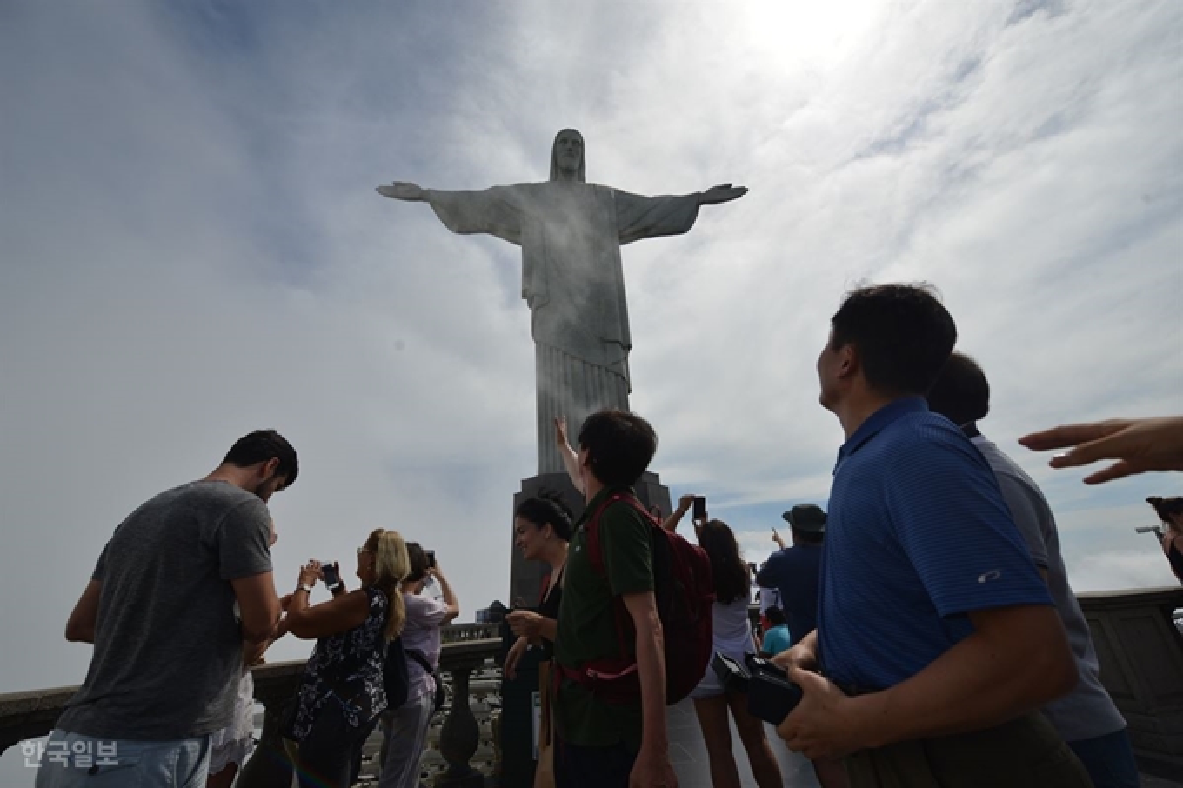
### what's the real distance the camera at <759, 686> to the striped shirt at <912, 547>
Approximately 35.2 cm.

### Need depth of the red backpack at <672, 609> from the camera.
Roughly 158.3 cm from the viewpoint.

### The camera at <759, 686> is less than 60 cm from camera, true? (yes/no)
no

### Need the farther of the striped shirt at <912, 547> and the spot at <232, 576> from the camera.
The spot at <232, 576> is the farther one.

